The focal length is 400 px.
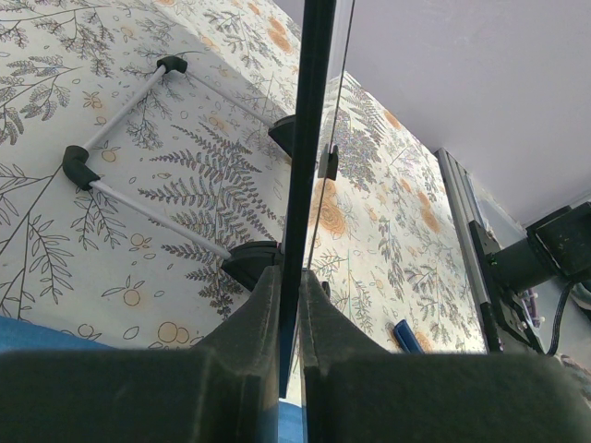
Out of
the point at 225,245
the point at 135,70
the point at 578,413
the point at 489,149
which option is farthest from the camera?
the point at 489,149

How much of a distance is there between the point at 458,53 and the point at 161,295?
0.67 metres

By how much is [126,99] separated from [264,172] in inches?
4.66

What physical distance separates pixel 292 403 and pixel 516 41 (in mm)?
700

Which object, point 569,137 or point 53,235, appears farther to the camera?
point 569,137

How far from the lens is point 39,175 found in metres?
0.20

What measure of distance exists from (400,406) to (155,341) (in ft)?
0.61

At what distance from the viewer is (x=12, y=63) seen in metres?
0.23

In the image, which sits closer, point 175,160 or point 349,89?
point 175,160

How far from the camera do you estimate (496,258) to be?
21.93 inches

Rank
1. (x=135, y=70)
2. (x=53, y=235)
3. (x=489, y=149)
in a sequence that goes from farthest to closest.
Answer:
(x=489, y=149) → (x=135, y=70) → (x=53, y=235)

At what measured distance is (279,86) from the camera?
1.489 feet

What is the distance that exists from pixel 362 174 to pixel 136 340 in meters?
0.34

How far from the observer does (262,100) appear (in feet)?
1.34

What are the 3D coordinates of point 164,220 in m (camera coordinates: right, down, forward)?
(-0.070, -0.001, 0.213)

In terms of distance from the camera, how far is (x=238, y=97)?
37.8 centimetres

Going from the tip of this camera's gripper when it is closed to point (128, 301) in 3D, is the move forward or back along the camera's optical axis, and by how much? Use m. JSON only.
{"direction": "forward", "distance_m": 0.046}

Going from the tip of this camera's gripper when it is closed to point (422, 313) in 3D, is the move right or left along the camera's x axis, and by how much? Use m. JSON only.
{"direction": "right", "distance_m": 0.124}

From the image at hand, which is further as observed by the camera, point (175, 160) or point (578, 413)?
point (175, 160)

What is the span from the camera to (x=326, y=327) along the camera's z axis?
0.09 meters

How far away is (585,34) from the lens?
636mm

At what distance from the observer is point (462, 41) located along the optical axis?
0.66 meters

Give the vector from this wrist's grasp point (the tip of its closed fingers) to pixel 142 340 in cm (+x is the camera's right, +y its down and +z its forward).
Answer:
(-7.2, 3.6, 4.0)

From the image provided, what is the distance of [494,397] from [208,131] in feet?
1.02

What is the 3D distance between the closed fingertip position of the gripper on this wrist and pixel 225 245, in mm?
119

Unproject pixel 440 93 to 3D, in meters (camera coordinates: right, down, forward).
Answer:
(0.265, -0.234, 0.722)

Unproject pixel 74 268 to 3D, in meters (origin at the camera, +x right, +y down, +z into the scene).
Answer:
(-0.104, 0.022, 0.187)
